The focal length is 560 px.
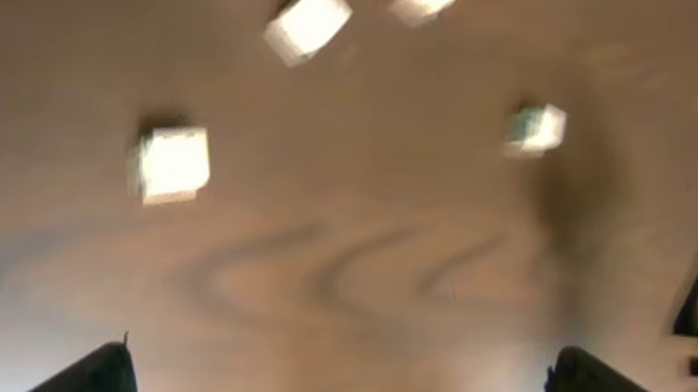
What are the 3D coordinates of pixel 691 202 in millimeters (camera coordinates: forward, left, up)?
(730, -448, -8)

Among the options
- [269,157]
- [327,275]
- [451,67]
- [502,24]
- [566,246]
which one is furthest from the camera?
[566,246]

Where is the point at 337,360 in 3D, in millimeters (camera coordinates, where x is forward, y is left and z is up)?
(406, 8, -118)

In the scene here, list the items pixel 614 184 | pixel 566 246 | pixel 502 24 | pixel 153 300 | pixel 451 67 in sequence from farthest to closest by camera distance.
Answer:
pixel 614 184
pixel 566 246
pixel 502 24
pixel 451 67
pixel 153 300

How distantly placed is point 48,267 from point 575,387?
11.36 inches

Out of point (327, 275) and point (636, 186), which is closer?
point (327, 275)

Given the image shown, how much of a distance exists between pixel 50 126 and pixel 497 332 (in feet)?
1.30

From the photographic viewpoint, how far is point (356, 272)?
1.368 ft

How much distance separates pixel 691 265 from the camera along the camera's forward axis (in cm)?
72.7

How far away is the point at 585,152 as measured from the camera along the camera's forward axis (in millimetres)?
592

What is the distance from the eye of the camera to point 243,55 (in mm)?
365

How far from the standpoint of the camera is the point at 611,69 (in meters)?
0.62

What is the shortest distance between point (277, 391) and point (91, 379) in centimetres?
31.5

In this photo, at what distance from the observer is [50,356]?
0.30 m

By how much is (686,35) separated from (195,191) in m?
0.70

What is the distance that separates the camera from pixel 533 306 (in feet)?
1.76

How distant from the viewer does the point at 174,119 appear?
0.34 m

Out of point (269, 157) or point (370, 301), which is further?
point (370, 301)

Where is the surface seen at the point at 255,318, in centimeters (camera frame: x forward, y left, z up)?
(36.9, 6.2, -8.0)

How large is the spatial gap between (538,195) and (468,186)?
3.86 inches

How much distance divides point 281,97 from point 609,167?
1.348 feet

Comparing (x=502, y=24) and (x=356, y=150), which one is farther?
(x=502, y=24)

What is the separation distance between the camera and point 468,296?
1.591 ft
